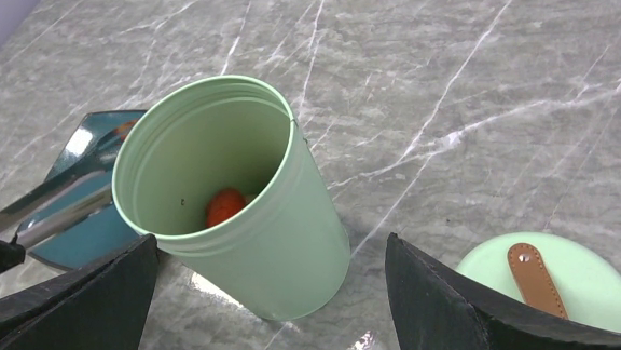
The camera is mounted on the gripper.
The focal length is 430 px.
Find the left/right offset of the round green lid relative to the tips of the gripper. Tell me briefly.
For the round green lid: 18.9 cm right.
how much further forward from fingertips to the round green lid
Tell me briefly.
About 4.1 cm, forward only.
